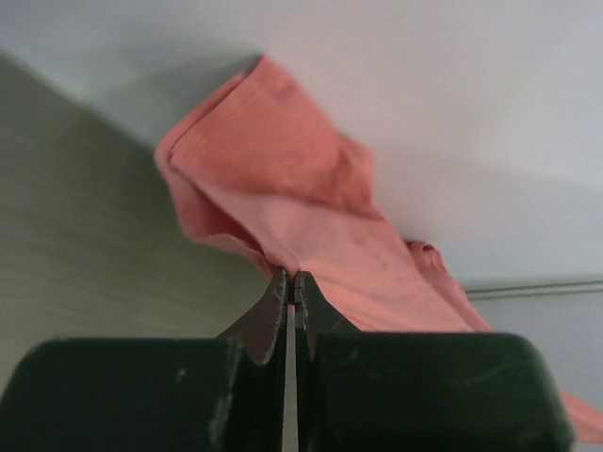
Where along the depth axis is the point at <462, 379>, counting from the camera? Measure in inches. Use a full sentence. Seen from the camera, the point at <462, 379> lies at a depth of 1.2 inches.
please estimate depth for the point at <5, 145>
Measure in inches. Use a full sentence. Relative to the camera, the point at <5, 145> sits at a depth of 16.3 inches.
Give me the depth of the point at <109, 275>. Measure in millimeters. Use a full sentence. Seen from the camera, the point at <109, 275> lies at a depth of 482 millimeters.
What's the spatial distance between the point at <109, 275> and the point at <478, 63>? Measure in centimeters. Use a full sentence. The segment joining the point at <109, 275> and the point at <478, 63> has a length of 50.8 centimeters.
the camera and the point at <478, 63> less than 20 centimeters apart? no
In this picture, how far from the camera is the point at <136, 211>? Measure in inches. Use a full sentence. The point at <136, 211> lies at roughly 21.0 inches from the camera.
